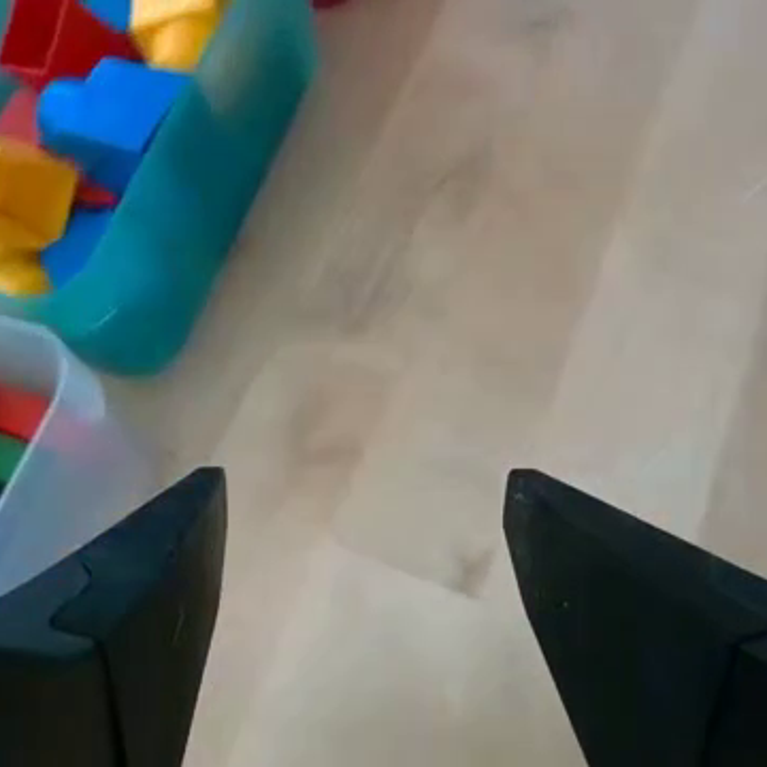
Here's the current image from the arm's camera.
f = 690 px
Which side of the frame, right or left, is free of the small blue block at (x=71, y=248)? -> right
Which direction, left or right, do you sweep the small blue block at (x=71, y=248) to get it closer to the gripper, as the camera sees it? -> right
